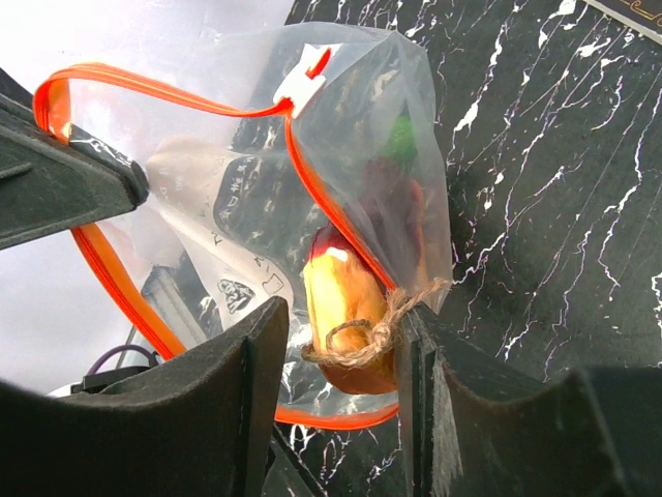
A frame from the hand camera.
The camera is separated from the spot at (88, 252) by 18.2cm.
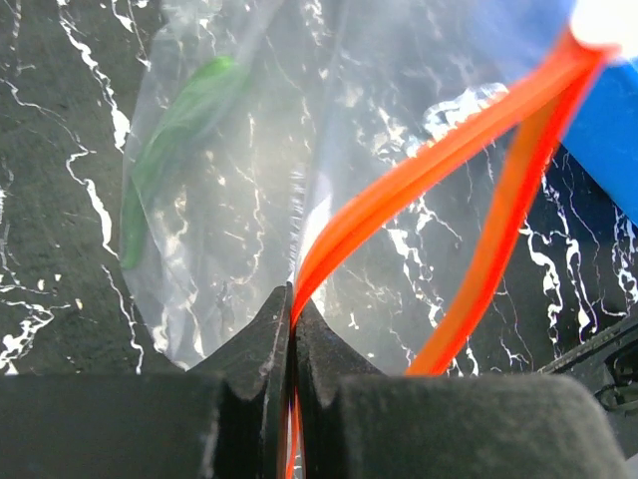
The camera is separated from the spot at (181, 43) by 33.1cm.
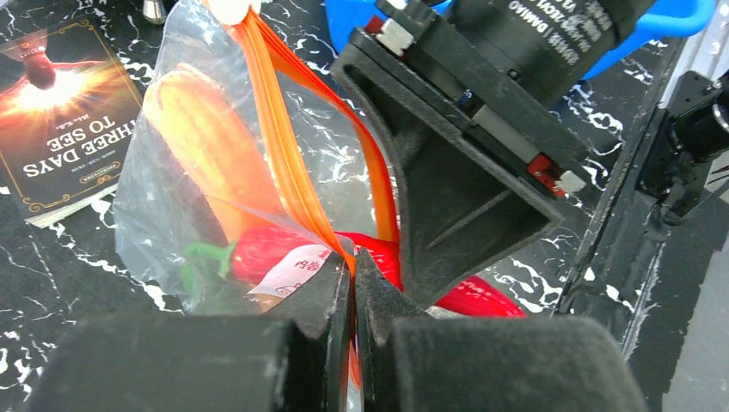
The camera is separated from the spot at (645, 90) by 47.2cm.
